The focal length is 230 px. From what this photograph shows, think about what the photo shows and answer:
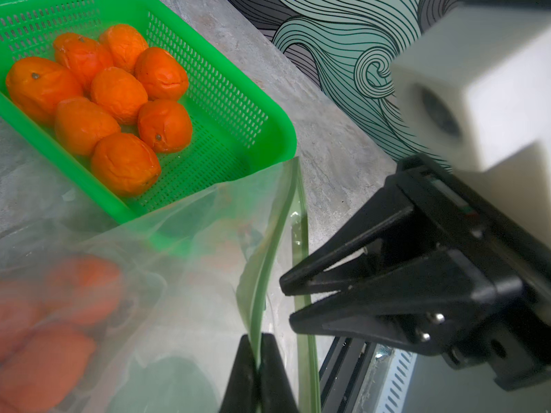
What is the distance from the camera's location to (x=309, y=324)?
0.12 m

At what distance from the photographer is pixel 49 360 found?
0.626ft

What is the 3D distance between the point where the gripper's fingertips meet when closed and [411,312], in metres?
0.07

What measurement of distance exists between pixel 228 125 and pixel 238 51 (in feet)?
0.81

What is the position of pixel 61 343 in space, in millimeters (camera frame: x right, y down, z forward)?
(-204, 122, 200)

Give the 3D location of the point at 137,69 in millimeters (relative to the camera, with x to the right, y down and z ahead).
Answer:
(-208, -192, 333)

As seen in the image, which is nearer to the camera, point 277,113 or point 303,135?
point 277,113

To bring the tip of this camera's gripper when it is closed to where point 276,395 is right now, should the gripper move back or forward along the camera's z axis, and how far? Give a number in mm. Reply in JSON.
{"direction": "back", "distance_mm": 30}

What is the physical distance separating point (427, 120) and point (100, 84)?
1.220 feet

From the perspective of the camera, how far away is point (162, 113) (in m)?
0.30

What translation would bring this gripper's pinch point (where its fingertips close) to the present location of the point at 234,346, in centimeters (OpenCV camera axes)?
(-3.9, 9.8, 16.5)

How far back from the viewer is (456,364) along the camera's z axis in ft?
0.40

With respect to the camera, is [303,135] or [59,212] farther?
[303,135]

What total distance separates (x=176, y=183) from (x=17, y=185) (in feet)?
0.62

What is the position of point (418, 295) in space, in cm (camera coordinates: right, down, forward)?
(5.9, 3.5, 10.2)

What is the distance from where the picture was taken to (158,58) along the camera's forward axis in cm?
33.3

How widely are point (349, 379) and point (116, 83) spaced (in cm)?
50.3

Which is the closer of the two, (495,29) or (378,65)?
(495,29)

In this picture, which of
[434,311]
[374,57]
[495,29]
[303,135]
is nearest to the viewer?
[495,29]

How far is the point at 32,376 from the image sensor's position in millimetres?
182

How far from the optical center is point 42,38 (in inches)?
11.14

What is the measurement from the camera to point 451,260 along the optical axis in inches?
4.13

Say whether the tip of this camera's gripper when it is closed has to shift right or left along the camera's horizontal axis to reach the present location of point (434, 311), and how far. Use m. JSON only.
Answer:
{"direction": "right", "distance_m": 0.074}

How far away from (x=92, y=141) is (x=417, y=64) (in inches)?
12.95

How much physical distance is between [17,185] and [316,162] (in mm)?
470

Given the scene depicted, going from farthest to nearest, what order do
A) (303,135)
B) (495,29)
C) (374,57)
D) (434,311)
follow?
(374,57), (303,135), (434,311), (495,29)

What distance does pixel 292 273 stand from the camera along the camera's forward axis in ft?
0.46
